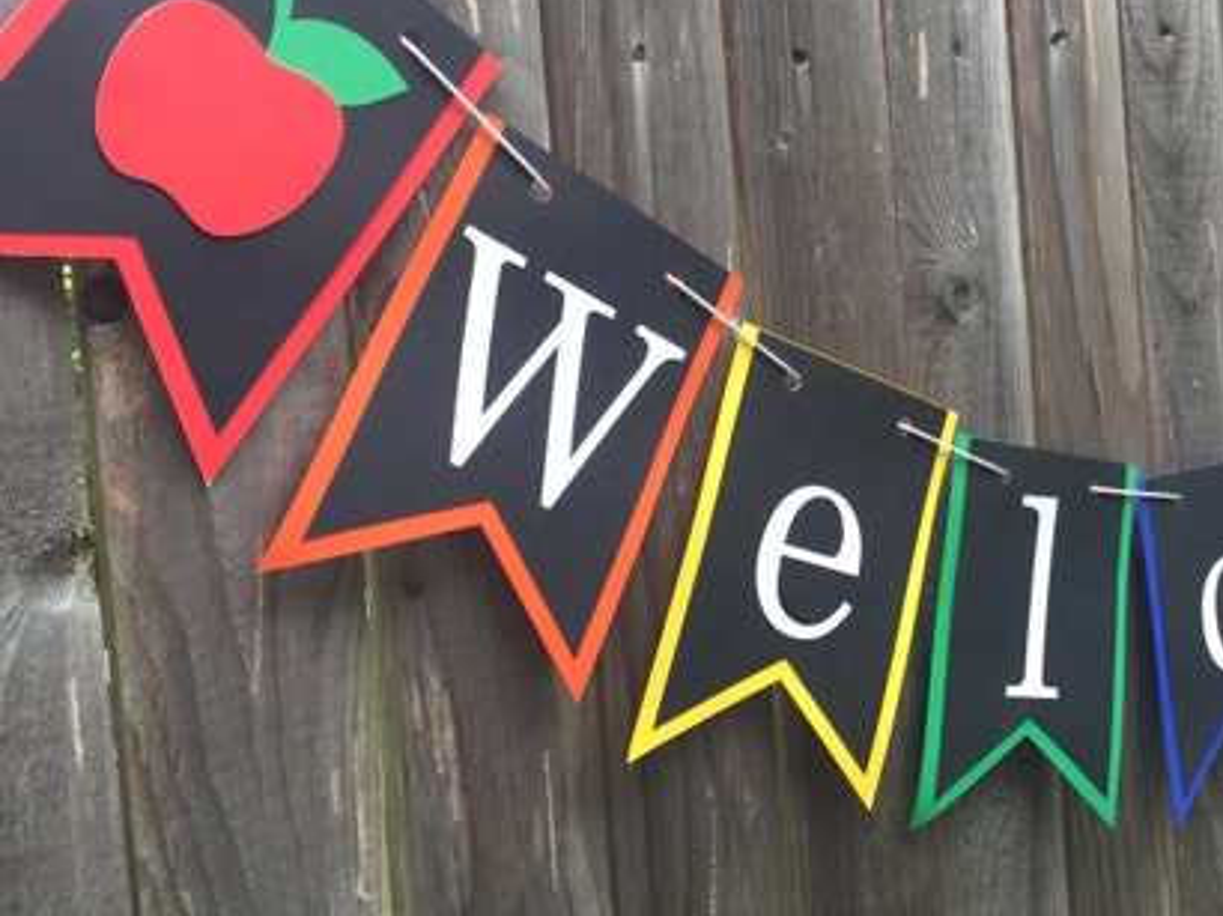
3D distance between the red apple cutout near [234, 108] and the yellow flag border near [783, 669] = 11 inches.
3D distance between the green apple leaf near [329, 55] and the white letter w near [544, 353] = 5 inches.
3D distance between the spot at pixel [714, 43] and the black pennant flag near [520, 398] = 6 inches.
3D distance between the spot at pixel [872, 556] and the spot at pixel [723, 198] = 6 inches.
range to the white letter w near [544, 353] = 27 inches.
